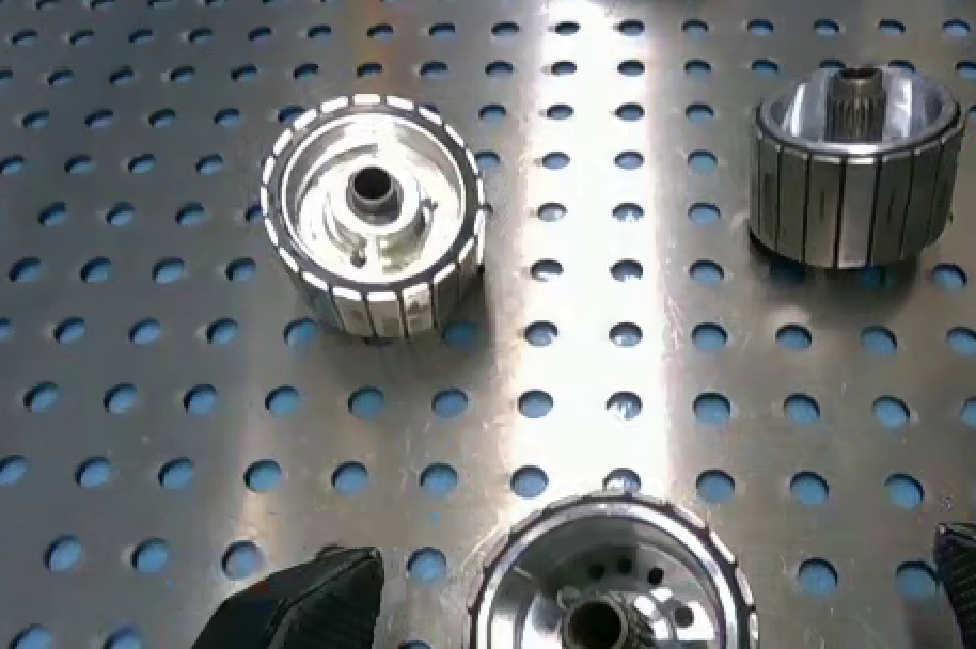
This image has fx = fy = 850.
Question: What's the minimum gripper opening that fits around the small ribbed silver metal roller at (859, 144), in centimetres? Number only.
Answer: 3.4

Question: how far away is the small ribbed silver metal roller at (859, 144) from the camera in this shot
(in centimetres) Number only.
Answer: 14.2

